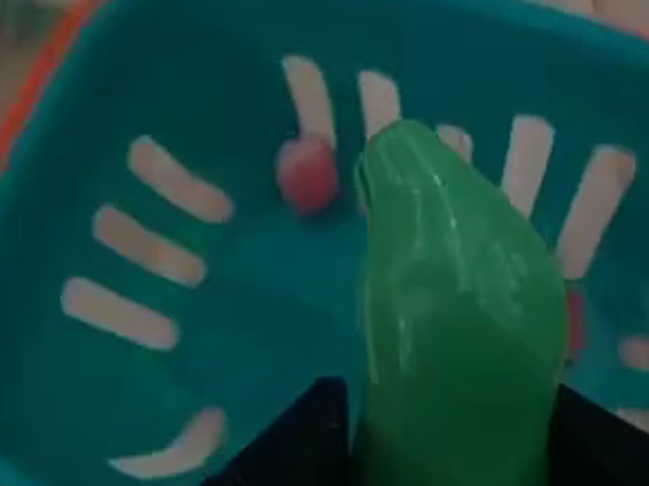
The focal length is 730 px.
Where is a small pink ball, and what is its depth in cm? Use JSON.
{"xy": [305, 155], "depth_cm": 25.5}
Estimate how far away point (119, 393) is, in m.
0.25
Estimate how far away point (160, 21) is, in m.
0.21
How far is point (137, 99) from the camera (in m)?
0.23
